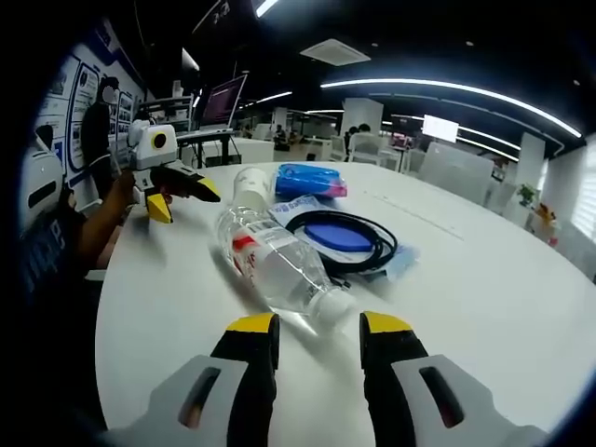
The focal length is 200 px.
- In this picture, how far from the camera is the point at [419, 141]? Tell me briefly.
- Depth: 9.1 feet.
- Please report the distance between the lens and the point at [288, 345]. Tell me briefly.
- About 0.4 feet from the camera.
- Q: distance between the point at [386, 346] and the point at [419, 141]? Tell me briefly.
- Just about 11.6 feet.
- How far into the scene is the point at [381, 78], counting from the camera? Answer in a sentence.
- It's about 10.8 feet away.
- Tell me how far into the scene the point at [453, 85] sits, measured from the camera. Tell me briefly.
- Somewhere near 7.5 feet.
- depth of the point at [402, 279]
Tell me briefly.
- 0.7 feet or so.
- How far does the point at [255, 155] lie from the point of view of this shot? Tell me briefly.
- Around 6.2 feet.
